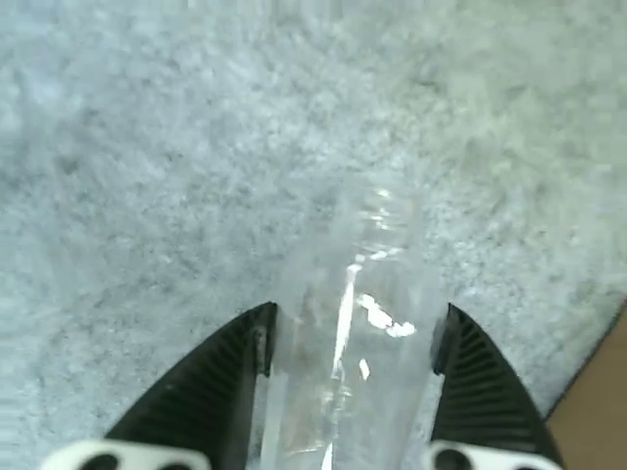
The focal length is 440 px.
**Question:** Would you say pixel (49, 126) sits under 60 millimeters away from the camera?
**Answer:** no

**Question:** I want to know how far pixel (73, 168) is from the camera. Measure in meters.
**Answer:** ~0.13 meters

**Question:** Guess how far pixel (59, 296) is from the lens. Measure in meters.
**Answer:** ~0.15 meters

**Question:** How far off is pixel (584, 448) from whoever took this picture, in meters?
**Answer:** ~0.15 meters

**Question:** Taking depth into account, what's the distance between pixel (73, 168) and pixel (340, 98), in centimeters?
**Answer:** ~8 centimeters

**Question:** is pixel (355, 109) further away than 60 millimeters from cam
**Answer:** yes

